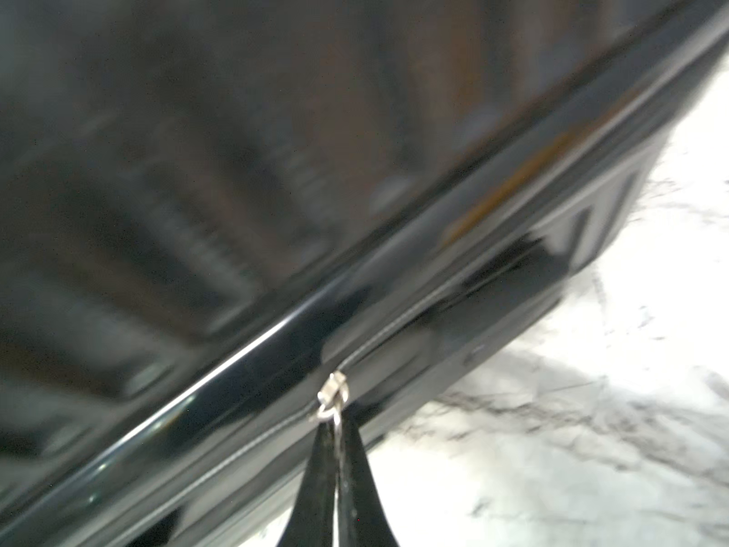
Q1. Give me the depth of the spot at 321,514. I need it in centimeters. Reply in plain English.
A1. From the viewpoint of this photo, the spot at 321,514 is 6.2cm away.

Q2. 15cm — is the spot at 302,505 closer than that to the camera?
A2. Yes

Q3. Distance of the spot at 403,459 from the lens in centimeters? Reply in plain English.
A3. The scene depth at the spot at 403,459 is 16.6cm.

